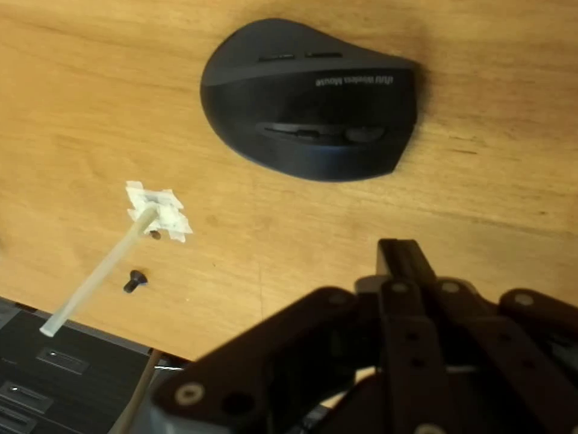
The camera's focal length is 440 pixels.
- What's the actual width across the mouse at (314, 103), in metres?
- 0.061 metres
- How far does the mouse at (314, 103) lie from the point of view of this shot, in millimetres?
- 174 millimetres
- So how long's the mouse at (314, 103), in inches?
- 3.8 inches
